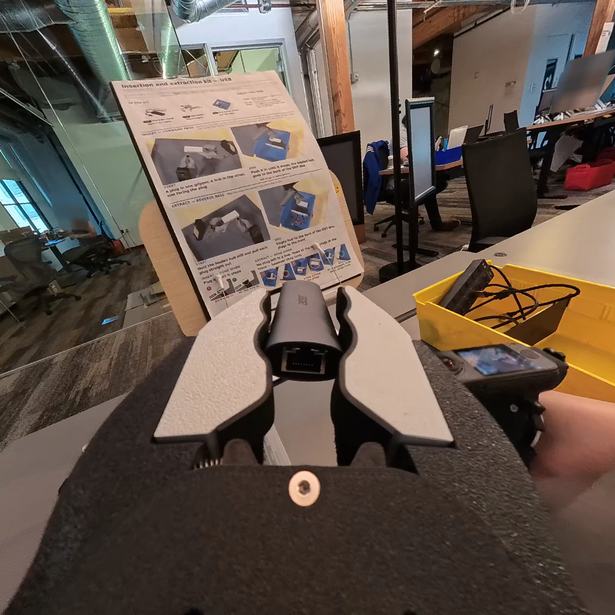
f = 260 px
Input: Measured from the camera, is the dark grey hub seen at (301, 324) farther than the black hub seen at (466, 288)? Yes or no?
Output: no
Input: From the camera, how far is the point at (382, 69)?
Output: 454.4 cm
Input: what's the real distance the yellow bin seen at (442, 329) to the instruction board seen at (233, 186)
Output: 42.3 cm
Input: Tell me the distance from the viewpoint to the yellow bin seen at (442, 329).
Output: 44.6 cm
